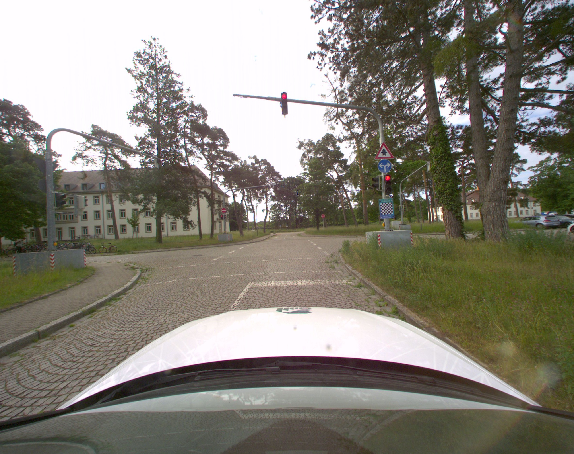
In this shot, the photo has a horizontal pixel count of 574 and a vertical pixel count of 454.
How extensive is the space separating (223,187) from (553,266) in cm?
2700

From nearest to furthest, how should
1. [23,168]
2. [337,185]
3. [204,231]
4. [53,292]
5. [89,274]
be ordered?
[53,292]
[89,274]
[23,168]
[337,185]
[204,231]

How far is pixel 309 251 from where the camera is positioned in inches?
515

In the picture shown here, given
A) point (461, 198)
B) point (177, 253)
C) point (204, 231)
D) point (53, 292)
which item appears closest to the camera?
point (53, 292)

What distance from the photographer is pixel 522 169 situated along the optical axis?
2560 inches

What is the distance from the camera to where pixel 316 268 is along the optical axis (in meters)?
7.74

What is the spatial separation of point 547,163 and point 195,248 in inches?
3579

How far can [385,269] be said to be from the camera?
17.5 ft

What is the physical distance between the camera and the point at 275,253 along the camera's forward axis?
12.7 metres

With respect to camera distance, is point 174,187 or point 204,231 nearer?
point 174,187

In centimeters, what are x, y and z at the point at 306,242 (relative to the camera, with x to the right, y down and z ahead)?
(150, 160, 2063)

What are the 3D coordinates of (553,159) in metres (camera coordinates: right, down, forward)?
(68.89, -17.00, 56.31)

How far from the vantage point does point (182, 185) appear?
28.4 metres

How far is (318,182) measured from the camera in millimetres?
37599

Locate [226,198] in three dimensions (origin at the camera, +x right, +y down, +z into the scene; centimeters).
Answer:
(-1939, -818, 6486)

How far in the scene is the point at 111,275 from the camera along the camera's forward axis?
858cm

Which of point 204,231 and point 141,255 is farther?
point 204,231

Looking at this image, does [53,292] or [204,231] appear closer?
[53,292]

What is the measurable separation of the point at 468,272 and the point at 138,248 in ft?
82.8

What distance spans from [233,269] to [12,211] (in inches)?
1144

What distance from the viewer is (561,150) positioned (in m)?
11.0

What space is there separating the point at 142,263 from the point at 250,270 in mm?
8481

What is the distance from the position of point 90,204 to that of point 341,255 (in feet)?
207
